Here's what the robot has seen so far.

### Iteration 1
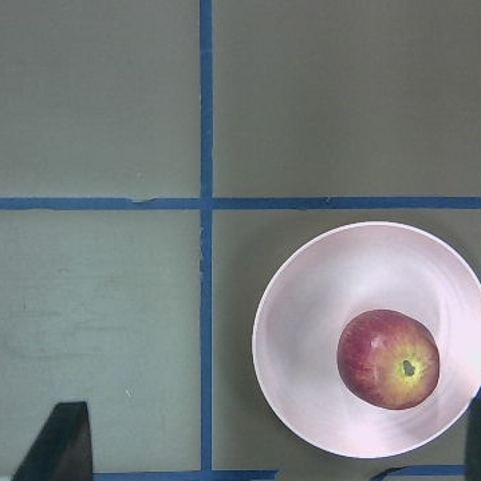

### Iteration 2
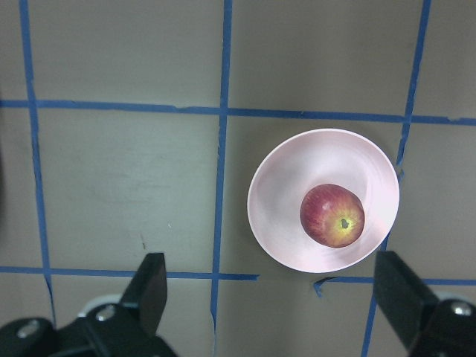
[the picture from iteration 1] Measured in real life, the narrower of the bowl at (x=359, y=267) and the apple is the apple.
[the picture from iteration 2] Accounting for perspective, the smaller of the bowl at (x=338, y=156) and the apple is the apple.
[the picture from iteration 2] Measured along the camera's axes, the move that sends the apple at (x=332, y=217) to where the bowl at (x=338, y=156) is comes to 19 millimeters to the right, 74 millimeters up and 48 millimeters forward.
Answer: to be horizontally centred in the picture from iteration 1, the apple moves left.
